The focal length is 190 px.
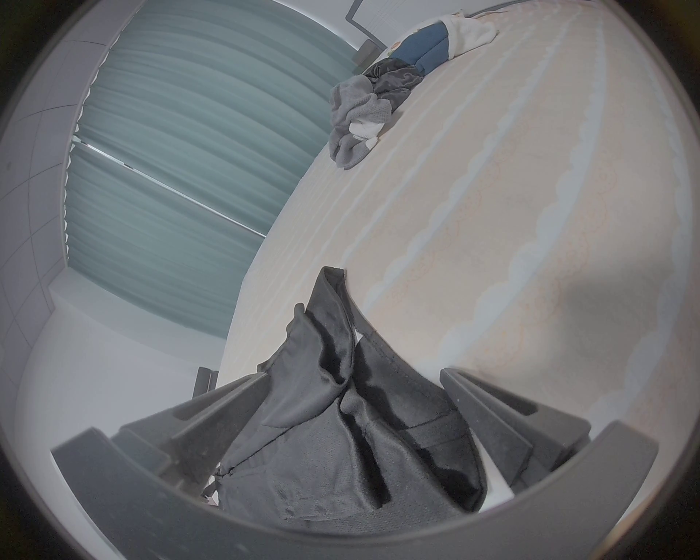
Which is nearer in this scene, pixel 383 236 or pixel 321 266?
pixel 383 236

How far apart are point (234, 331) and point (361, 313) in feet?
2.683

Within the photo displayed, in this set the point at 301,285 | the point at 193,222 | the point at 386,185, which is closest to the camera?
the point at 386,185

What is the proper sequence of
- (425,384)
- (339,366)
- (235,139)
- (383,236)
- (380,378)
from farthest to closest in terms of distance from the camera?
1. (235,139)
2. (383,236)
3. (339,366)
4. (380,378)
5. (425,384)

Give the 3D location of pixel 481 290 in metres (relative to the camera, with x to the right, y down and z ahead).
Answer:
(0.074, 0.005, 0.092)

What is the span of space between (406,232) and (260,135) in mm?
1572

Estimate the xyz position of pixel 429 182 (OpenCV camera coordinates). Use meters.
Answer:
(0.076, -0.092, 0.159)

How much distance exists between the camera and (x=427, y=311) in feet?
0.379

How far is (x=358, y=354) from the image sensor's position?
0.472 feet

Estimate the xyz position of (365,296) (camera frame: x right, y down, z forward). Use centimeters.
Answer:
(1.5, 1.4, 17.0)

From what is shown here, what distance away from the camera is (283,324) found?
306 mm

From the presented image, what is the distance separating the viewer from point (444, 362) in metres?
0.094

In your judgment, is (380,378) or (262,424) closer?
(380,378)

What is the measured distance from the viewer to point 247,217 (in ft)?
4.748

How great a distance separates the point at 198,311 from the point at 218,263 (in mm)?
765

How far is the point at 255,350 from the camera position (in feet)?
1.274

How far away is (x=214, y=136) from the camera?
39.23 inches

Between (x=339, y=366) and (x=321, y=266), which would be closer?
(x=339, y=366)

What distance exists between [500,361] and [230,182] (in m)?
1.749

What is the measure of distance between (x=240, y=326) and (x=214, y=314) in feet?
5.681

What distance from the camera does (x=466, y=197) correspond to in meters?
0.121

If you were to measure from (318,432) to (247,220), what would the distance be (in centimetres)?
171.1

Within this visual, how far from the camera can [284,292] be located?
1.191ft
